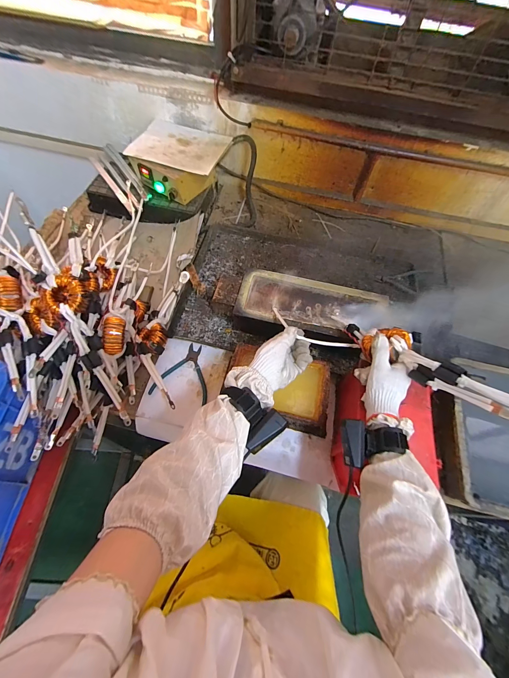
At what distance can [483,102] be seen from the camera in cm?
69.2

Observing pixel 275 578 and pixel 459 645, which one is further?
pixel 275 578

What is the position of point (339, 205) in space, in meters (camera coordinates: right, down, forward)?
(0.284, -0.446, 0.969)

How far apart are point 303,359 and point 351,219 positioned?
665 mm

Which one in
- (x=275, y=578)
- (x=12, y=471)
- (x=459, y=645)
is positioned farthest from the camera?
(x=12, y=471)

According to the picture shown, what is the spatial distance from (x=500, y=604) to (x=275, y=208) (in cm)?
179.2

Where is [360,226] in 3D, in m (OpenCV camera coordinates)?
(0.345, -0.366, 0.945)

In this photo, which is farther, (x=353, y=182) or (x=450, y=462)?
(x=353, y=182)

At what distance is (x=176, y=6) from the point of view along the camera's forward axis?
743 mm

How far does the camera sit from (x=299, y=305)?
2.151 feet

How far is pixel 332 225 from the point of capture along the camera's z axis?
93.3 cm

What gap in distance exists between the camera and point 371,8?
64.8 centimetres

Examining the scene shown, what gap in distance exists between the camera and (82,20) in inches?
31.69

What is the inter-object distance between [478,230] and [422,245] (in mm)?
208

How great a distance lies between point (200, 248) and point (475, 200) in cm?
84.6

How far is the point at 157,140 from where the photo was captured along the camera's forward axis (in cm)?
85.2

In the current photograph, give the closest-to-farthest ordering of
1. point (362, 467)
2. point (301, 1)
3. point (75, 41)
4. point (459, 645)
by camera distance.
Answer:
1. point (459, 645)
2. point (362, 467)
3. point (301, 1)
4. point (75, 41)

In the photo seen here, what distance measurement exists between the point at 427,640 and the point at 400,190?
1.02m

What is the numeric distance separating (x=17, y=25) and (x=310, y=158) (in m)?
0.93

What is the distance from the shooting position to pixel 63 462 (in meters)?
0.62

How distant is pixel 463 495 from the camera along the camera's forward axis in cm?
51.8

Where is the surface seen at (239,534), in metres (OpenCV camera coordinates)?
(-0.029, 0.386, 0.576)
